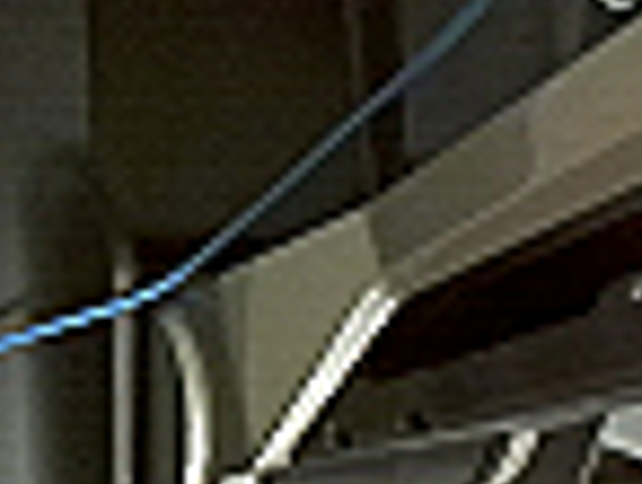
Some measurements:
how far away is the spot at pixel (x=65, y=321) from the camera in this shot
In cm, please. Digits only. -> 34.0
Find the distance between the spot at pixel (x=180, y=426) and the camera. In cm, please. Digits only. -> 32.2
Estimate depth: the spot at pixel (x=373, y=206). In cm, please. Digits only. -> 27.4
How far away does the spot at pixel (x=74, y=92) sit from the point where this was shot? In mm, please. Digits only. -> 367
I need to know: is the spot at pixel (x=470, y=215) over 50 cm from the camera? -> No
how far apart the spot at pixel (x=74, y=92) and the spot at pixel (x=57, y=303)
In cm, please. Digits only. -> 10.0
